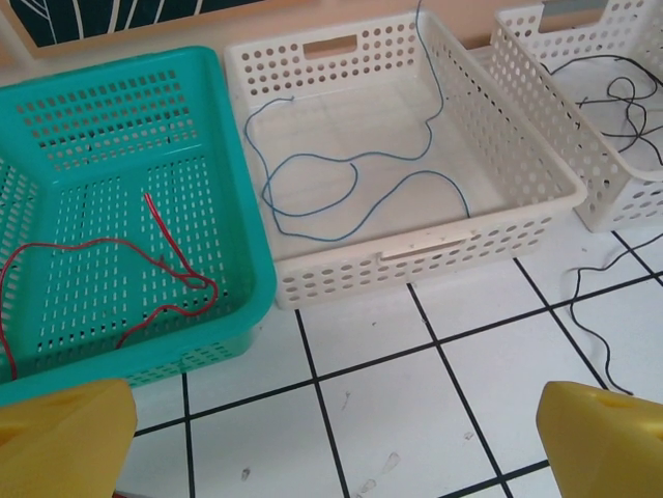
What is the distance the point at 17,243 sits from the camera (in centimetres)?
39.3

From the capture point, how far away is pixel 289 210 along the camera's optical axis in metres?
0.420

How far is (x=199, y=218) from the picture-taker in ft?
1.383

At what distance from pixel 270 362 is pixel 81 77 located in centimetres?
35.0

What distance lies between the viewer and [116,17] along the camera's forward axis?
445 millimetres

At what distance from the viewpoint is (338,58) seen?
1.675 feet

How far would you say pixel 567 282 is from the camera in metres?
0.347

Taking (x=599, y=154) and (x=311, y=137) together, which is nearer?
(x=599, y=154)

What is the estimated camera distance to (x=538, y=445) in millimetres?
274

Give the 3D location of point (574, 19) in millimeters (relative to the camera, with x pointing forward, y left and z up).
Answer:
(493, -298, 282)

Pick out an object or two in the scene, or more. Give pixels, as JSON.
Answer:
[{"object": "red cable", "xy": [105, 241]}, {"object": "blue cable", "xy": [332, 238]}, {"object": "thin black cable", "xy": [572, 312]}]

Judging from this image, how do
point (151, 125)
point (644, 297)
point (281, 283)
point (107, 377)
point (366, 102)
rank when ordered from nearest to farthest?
1. point (107, 377)
2. point (281, 283)
3. point (644, 297)
4. point (151, 125)
5. point (366, 102)

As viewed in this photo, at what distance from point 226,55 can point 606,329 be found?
46.6 cm

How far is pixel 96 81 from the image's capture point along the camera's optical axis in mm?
422

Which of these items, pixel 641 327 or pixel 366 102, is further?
pixel 366 102

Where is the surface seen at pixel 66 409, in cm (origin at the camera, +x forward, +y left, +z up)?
(7.6, 4.9, -2.9)

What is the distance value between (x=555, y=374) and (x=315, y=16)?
1.542ft

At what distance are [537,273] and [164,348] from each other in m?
0.303
